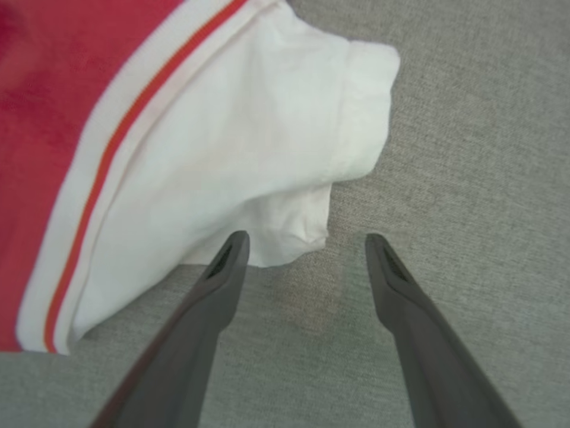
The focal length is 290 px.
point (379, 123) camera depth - 91 millimetres.
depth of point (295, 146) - 88 millimetres.
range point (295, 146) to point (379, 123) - 28 millimetres.
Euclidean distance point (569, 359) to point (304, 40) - 179 millimetres.
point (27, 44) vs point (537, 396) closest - Point (27, 44).
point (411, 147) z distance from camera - 114 millimetres.
